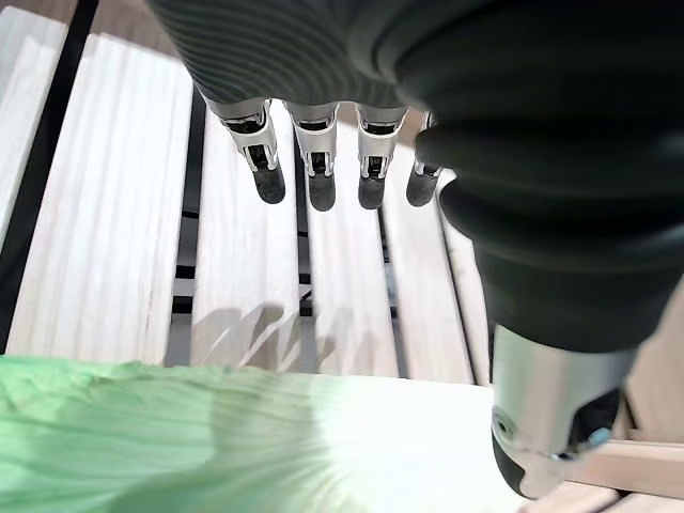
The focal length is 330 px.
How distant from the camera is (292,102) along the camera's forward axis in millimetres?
90

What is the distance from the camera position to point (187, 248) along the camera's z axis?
0.22 metres

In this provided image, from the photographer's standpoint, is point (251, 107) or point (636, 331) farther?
point (251, 107)

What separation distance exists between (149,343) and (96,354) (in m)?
0.02

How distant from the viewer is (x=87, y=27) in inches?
9.15

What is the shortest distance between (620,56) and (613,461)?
0.958ft

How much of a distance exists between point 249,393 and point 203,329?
0.160 ft

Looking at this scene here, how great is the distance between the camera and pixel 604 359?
2.67 inches

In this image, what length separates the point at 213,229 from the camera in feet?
0.77

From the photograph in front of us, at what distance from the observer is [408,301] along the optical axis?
0.31 m

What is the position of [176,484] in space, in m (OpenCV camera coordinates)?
(-0.081, 0.098, 0.157)

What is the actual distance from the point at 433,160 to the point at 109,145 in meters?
0.23

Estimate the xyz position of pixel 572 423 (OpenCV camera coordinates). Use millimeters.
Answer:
(50, 33, 76)

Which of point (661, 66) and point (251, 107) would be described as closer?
point (661, 66)

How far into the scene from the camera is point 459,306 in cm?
34.4

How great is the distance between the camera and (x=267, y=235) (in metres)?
0.25

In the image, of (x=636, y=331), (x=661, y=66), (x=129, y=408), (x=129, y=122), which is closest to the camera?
(x=661, y=66)
